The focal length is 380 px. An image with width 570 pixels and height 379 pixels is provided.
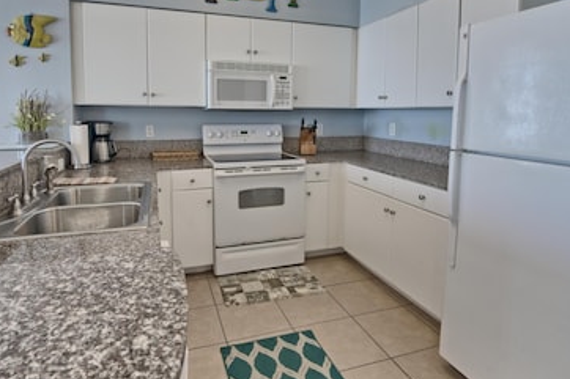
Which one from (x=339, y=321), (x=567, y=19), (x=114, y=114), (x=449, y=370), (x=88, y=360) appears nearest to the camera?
(x=88, y=360)

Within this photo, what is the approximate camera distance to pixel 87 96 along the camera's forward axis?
2661mm

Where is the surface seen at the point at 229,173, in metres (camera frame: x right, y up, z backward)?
(-0.42, 0.13, -2.77)

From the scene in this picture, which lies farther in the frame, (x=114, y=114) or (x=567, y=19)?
(x=114, y=114)

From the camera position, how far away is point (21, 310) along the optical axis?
0.59 meters

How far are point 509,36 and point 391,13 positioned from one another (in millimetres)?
1686

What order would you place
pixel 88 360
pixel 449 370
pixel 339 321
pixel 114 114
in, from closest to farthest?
pixel 88 360
pixel 449 370
pixel 339 321
pixel 114 114

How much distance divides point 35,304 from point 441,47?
2.50 m

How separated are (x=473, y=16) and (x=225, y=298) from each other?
235cm

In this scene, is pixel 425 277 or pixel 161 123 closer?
pixel 425 277

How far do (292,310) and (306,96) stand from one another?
174 cm

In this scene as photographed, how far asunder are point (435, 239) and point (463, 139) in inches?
30.2

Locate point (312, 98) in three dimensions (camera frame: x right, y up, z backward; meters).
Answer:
(0.24, 0.82, -3.26)

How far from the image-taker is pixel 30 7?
2406mm

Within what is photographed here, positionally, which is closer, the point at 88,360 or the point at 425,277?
the point at 88,360

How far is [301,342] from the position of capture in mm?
2208

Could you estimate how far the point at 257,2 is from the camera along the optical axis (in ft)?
9.65

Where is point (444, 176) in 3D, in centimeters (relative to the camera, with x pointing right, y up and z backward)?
(101, 10, -243)

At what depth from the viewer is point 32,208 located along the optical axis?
165 centimetres

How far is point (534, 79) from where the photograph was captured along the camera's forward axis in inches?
53.2

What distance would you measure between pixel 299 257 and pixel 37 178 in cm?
192

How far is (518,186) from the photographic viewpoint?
146cm

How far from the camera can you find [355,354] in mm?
2123
